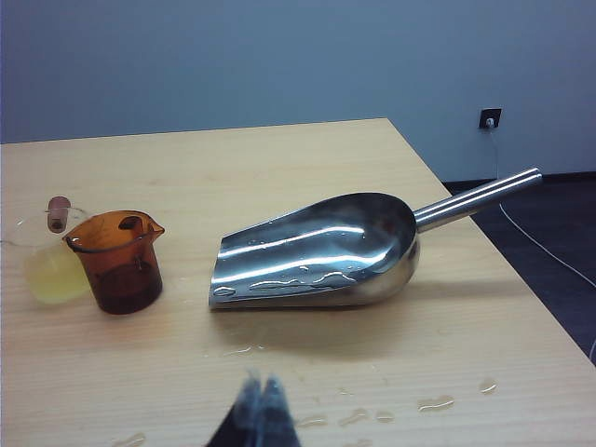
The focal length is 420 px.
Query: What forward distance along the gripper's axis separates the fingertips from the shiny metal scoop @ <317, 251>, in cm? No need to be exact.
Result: 23 centimetres
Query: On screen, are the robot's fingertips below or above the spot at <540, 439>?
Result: Above
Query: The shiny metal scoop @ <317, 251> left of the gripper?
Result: Nope
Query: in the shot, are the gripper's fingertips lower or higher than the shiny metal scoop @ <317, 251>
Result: Lower
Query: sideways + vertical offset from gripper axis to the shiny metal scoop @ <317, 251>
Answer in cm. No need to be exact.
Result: Right 2 centimetres; down 13 centimetres
